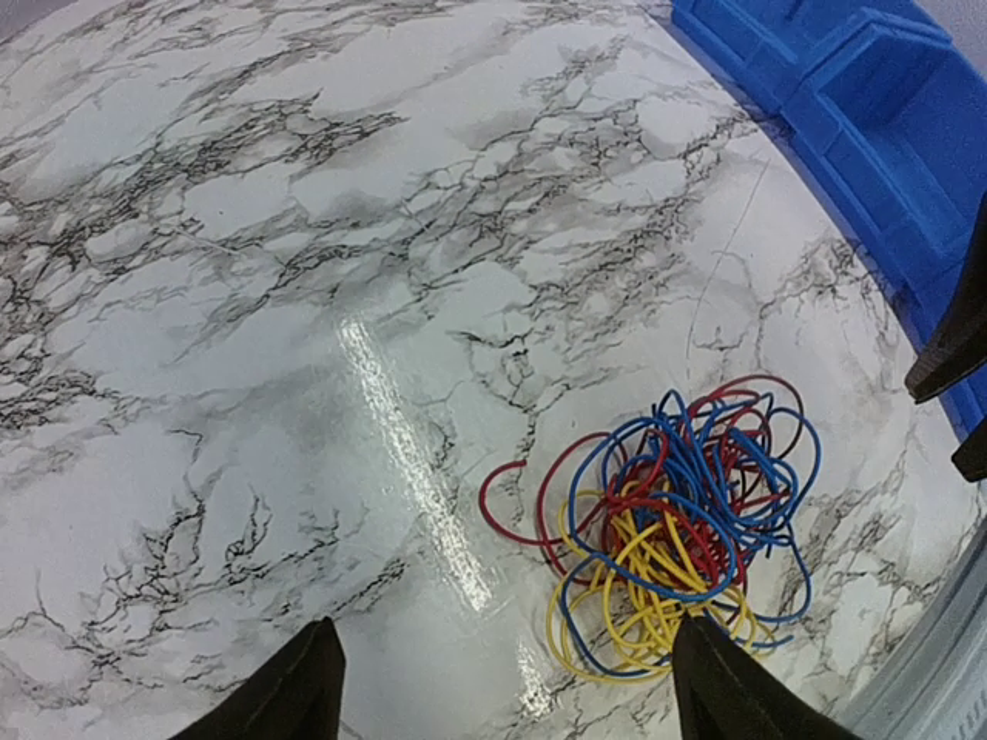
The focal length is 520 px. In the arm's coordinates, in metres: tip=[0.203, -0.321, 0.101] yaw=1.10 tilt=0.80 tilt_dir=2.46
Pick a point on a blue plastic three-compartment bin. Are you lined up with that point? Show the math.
Blue plastic three-compartment bin: at (872, 85)
Where the gripper would land if it went straight down: (456, 611)
Error right in the image ≈ 0.296 m
Error up in the image ≈ 0.322 m
Image right, in the arm's axes = (cos(yaw), sin(yaw)) = (cos(1.10), sin(1.10)) = (0.454, 0.891)
Image up, in the arm's axes = (-sin(yaw), cos(yaw)) = (-0.891, 0.454)
Move = error right · image right + error up · image up = 0.296 · (0.454, 0.891) + 0.322 · (-0.891, 0.454) = (-0.153, 0.410) m
Target = tip + move = (0.203, -0.321) + (-0.153, 0.410) = (0.050, 0.089) m
Length of the move = √((-0.153)² + 0.410²) = 0.438 m
Lined up (within 0.02 m)? 0.438 ≥ 0.02, so no
